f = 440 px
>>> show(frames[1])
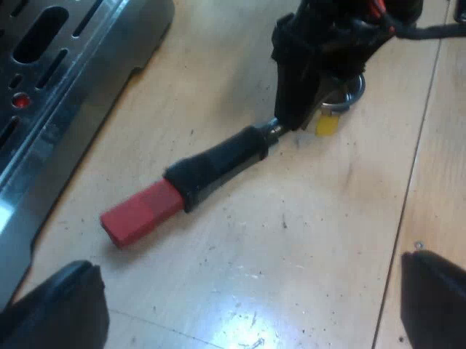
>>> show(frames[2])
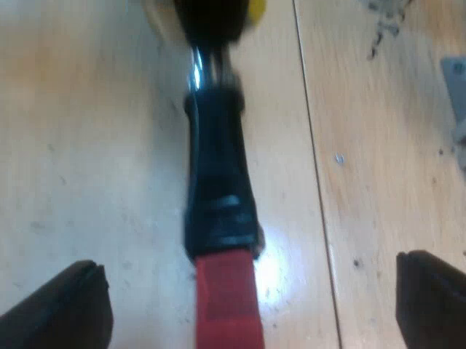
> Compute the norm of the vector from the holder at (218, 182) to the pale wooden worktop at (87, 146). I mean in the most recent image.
0.177 m.
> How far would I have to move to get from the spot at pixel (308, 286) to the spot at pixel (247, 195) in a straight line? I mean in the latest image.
0.141 m.
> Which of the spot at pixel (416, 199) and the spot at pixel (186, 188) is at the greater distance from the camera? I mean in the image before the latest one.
The spot at pixel (416, 199).
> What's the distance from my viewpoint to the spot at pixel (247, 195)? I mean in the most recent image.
0.149 m.
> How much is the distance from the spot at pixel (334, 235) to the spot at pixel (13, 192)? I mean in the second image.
0.207 m.
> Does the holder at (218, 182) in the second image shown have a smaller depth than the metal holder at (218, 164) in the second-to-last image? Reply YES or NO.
YES.
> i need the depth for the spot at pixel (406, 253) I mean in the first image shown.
0.323 m.
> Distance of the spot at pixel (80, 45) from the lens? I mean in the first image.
0.306 m.
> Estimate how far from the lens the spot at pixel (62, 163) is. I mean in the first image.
0.292 m.
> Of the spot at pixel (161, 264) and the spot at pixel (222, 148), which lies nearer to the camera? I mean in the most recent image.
The spot at pixel (222, 148).
